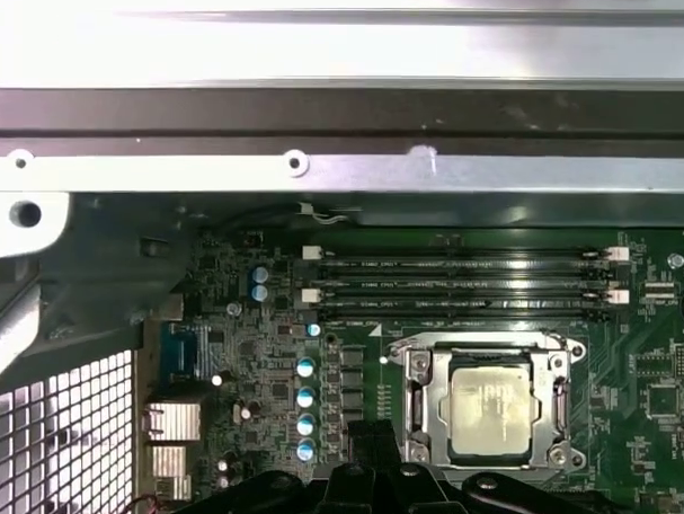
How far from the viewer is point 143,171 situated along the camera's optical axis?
8.1 cm

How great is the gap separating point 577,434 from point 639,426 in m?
0.032

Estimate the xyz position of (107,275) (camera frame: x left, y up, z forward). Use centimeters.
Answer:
(6.5, -0.5, 12.4)

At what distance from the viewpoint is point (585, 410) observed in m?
0.225

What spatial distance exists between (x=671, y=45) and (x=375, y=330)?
0.781 feet

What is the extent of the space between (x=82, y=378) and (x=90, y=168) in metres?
0.105

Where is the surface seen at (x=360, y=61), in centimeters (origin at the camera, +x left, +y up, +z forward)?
(-1.0, 11.2, 25.8)

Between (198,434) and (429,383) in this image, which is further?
(429,383)

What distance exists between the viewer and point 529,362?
8.69 inches

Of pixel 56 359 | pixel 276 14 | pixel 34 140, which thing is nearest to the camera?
pixel 34 140

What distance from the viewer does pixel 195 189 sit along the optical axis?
0.081 meters

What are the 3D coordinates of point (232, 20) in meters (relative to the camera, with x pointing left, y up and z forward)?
(0.063, 0.135, 0.257)

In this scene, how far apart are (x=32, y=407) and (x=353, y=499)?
3.95 inches

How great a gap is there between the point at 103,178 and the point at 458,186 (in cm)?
6.4

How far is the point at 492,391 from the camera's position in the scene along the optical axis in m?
0.218

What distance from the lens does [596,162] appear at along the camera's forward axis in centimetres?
8.0

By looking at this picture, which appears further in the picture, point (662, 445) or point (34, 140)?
point (662, 445)

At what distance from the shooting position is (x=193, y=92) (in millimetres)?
80

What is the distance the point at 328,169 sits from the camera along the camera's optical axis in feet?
0.265

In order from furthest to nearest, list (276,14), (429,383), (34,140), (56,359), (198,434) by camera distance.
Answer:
1. (276,14)
2. (429,383)
3. (198,434)
4. (56,359)
5. (34,140)

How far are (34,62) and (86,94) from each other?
0.234m

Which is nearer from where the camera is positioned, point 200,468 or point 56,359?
point 56,359

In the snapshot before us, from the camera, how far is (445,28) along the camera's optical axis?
0.845ft
